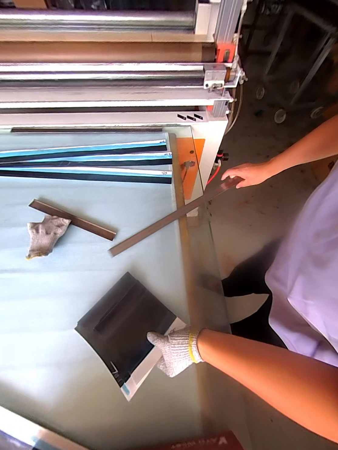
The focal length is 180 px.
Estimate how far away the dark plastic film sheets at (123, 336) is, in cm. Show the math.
Edge pixels: (184, 322), (120, 390)
True span ≈ 20.7 cm
Span in the image = √((184 − 120)² + (390 − 322)²) = 93 px
Depth = focal length × true span ÷ span in the image = 180 × 20.7 ÷ 93 = 40.1 cm
